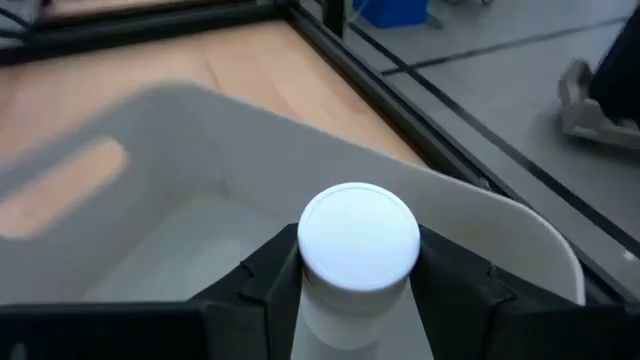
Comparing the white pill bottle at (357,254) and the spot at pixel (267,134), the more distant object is the spot at pixel (267,134).
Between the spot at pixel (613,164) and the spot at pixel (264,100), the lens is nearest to the spot at pixel (264,100).
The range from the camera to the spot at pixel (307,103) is 0.293 metres.
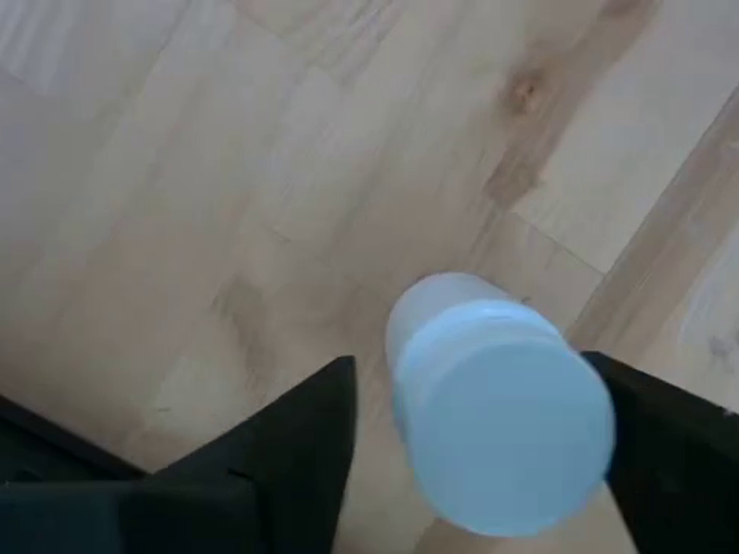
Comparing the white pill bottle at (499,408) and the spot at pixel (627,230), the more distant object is the spot at pixel (627,230).
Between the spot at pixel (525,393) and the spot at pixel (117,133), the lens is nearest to the spot at pixel (525,393).
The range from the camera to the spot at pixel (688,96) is 0.137 metres.
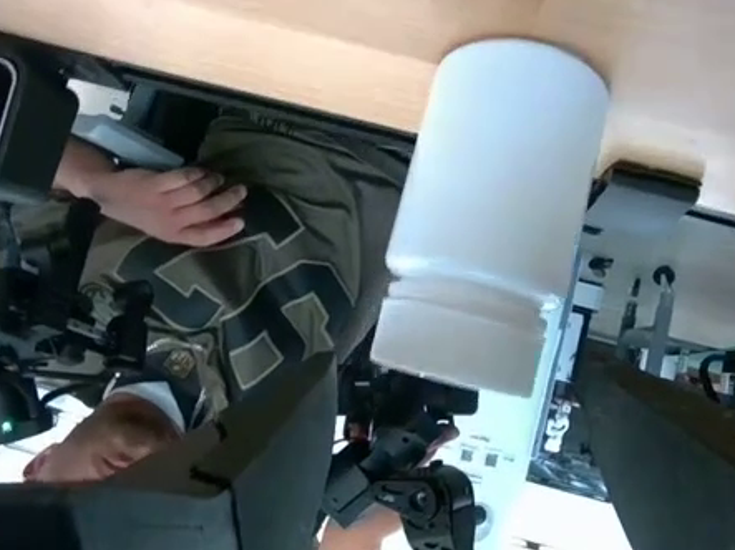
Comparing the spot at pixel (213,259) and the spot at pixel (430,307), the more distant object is the spot at pixel (213,259).
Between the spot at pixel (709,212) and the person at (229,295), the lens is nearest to the spot at pixel (709,212).
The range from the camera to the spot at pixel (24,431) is 0.563 metres.
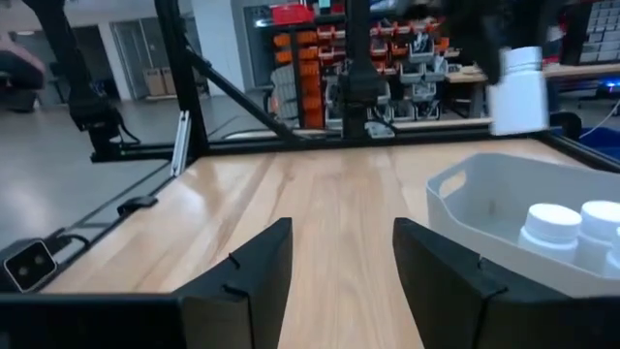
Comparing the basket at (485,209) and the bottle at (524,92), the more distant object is the basket.
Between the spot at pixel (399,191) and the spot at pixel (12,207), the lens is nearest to the spot at pixel (399,191).
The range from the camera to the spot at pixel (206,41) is 4.636 metres.
